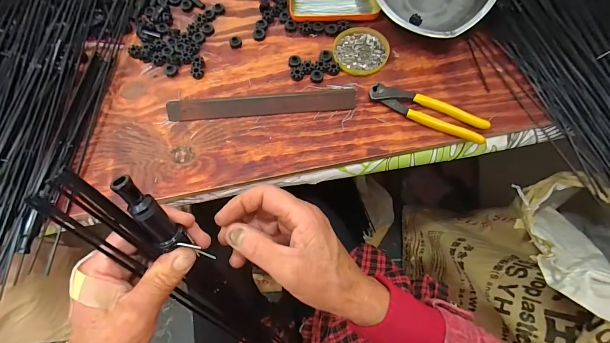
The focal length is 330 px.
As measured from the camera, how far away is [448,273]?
83.6cm

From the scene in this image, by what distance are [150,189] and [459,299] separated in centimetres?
73.0

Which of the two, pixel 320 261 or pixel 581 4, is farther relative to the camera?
pixel 581 4

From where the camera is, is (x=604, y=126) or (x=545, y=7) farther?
(x=545, y=7)

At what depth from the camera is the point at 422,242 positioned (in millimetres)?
1000

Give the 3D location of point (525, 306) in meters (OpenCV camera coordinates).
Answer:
(0.399, 0.244, 0.593)

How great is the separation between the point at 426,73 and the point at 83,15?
550 millimetres

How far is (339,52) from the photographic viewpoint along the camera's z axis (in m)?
0.506

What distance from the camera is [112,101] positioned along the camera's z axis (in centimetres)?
49.1

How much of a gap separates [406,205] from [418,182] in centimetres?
9.6

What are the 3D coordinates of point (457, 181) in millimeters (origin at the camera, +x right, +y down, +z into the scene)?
(516, 33, 1112)

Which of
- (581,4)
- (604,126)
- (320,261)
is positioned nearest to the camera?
(320,261)

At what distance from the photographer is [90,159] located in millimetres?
454

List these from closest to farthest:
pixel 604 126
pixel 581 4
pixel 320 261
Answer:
pixel 320 261, pixel 604 126, pixel 581 4

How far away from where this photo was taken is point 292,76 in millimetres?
494

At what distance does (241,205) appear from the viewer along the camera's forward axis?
0.265 m

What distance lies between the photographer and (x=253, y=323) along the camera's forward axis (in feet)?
1.356

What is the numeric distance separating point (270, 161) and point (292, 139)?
4.5 cm

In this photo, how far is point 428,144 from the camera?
0.446 meters

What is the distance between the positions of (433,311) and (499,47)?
1.425 feet

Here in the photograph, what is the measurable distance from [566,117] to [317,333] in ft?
1.543

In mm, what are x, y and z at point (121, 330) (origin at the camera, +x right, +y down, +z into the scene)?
(-122, 105, 217)

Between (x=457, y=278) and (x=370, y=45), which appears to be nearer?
(x=370, y=45)
